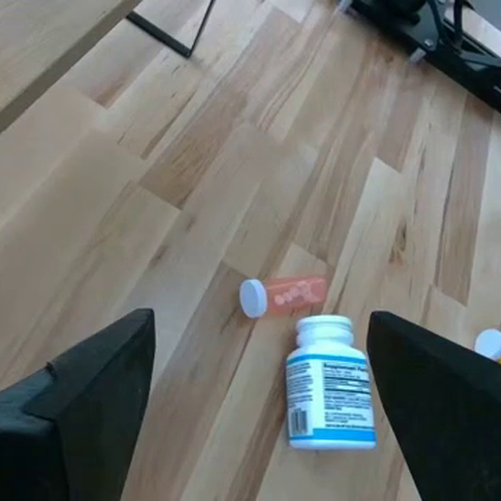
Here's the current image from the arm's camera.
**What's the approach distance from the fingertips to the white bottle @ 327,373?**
5.8 inches.

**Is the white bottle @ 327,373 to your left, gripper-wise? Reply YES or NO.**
NO.

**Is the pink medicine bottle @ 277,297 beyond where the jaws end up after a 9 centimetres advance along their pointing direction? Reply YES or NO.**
YES.

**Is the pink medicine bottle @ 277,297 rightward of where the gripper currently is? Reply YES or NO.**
YES.

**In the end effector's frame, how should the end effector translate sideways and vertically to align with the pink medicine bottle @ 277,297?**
1.0 inches right / 3.5 inches down.

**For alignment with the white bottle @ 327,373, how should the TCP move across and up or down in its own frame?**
2.0 inches right / 4.5 inches down.

